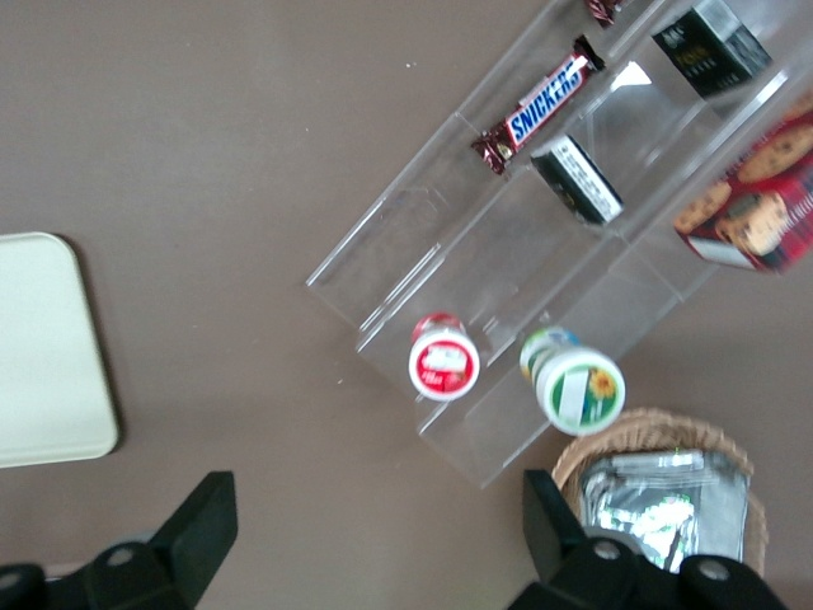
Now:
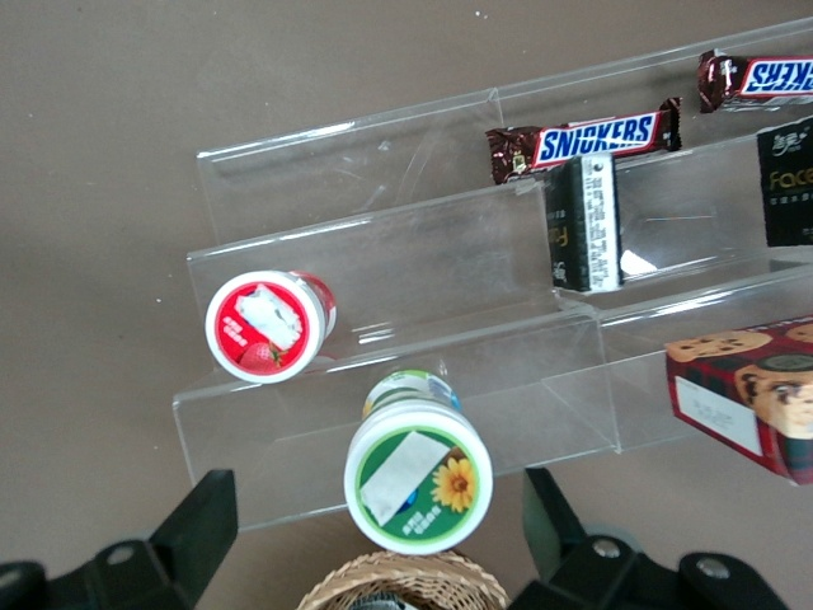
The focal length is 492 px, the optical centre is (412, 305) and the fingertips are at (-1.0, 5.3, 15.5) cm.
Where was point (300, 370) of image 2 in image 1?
[477, 375]
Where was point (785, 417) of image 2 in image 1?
[752, 245]
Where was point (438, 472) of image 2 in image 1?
[590, 384]
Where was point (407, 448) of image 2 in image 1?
[568, 384]
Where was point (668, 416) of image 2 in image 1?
[699, 262]
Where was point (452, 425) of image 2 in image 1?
[580, 357]
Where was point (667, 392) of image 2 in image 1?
[690, 249]
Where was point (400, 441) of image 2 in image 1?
[563, 383]
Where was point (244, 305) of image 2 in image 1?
[428, 362]
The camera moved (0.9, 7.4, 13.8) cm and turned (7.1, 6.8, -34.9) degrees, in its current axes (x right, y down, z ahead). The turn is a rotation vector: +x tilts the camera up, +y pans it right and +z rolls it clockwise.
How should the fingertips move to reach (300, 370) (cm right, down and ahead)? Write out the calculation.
Match in image 1: (477, 375)
Lens distortion: small
With the camera's turn undone = (477, 375) rotated by (-7.1, -6.8, 34.9) degrees = (351, 443)
Disparity in y = 443 − 370 = 73 px
Pixels from centre = 443 − 305 = 138 px
Depth = (focal length × move down − pixels from centre × move ahead) ÷ disparity = (492 × 7.4 − 138 × 13.8) ÷ 73 = (3640.8 − 1904.4) ÷ 73 = 1736.4 ÷ 73 = 23.8 cm
Right of the camera = (x − centre x) × depth ÷ focal length = (300 − 412) × 23.8 ÷ 492 = -5.4 cm
Down from the camera = (y − centre y) × depth ÷ focal length = (370 − 305) × 23.8 ÷ 492 = 3.1 cm
Offset = (right, down, depth) − fingertips = (-5.4, 3.1, 23.8) − (-1.0, 5.3, 15.5) = (-4.4, -2.2, 8.3) cm
Between the fingers? no
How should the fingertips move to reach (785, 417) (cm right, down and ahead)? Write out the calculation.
Match in image 1: (752, 245)
Lens distortion: small
With the camera's turn undone = (752, 245) rotated by (-7.1, -6.8, 34.9) degrees = (637, 482)
Disparity in x = 637 − 785 = -148 px
Pixels from centre = 637 − 412 = 225 px
Depth = (focal length × move right − pixels from centre × move ahead) ÷ disparity = (492 × 0.9 − 225 × 13.8) ÷ (-148) = (442.8 − 3105) ÷ (-148) = -2662.2 ÷ (-148) = 18.0 cm
Right of the camera ≈ 13.9 cm
Down from the camera ≈ 4.2 cm
Offset = (right, down, depth) − fingertips = (13.9, 4.2, 18.0) − (-1.0, 5.3, 15.5) = (14.9, -1.1, 2.5) cm
Between the fingers? no
